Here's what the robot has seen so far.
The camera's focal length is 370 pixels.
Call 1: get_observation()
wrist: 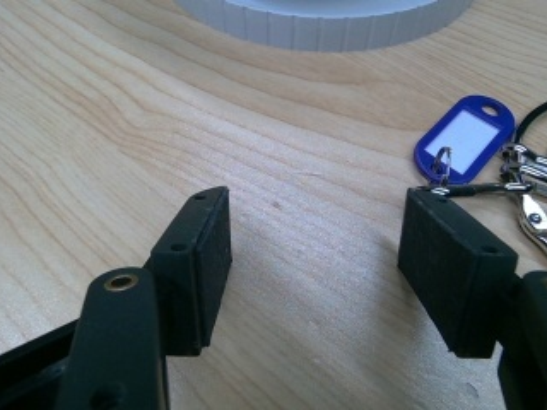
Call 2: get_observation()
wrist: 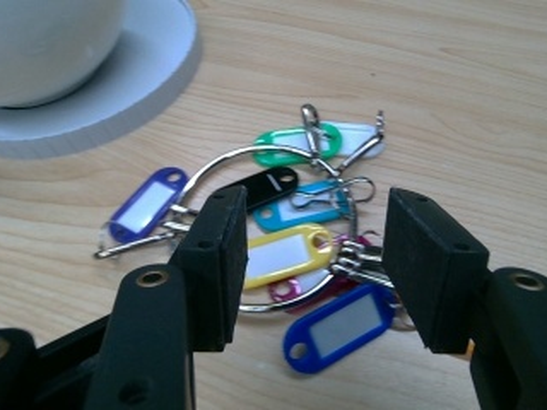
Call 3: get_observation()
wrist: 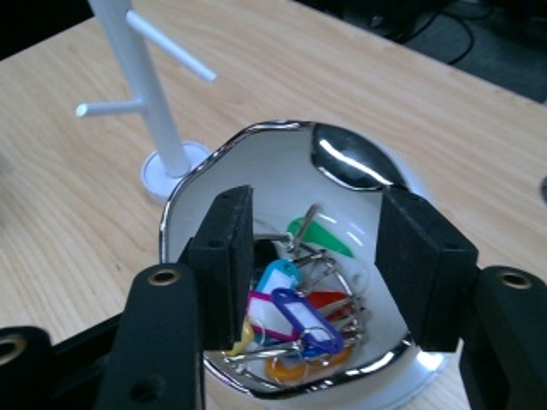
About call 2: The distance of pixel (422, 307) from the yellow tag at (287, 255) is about 8.5 cm.
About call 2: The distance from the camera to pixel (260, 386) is 14.0 cm.
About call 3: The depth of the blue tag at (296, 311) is 17.6 cm.
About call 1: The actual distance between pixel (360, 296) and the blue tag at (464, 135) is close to 6.9 cm.
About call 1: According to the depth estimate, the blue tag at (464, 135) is 12.6 cm from the camera.
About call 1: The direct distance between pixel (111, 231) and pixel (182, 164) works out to 3.1 cm.
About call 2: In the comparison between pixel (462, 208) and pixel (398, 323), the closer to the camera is pixel (398, 323).
